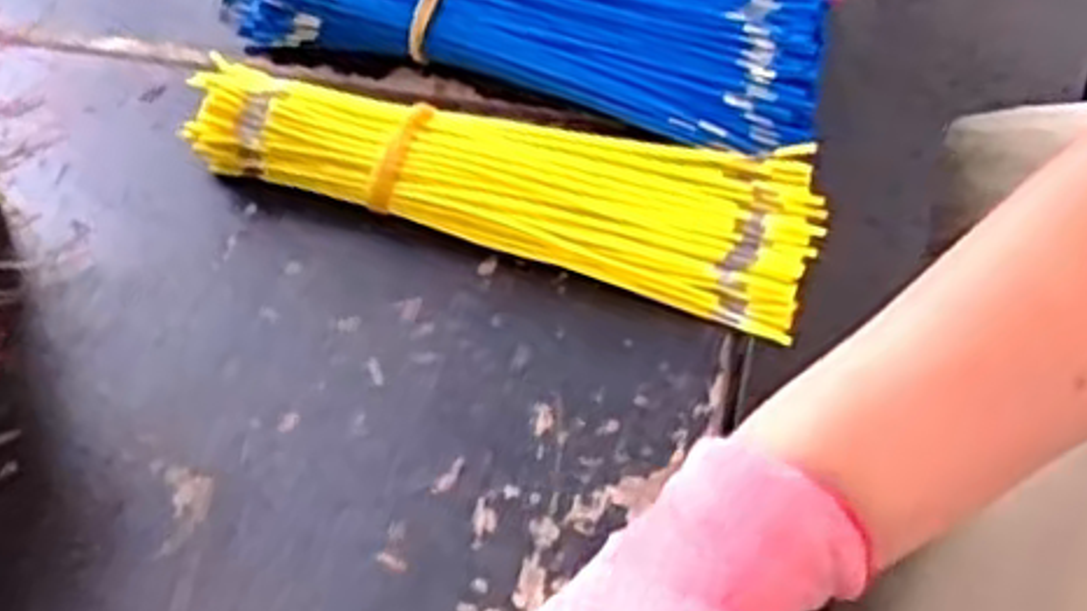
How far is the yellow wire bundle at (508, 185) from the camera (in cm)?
53.6
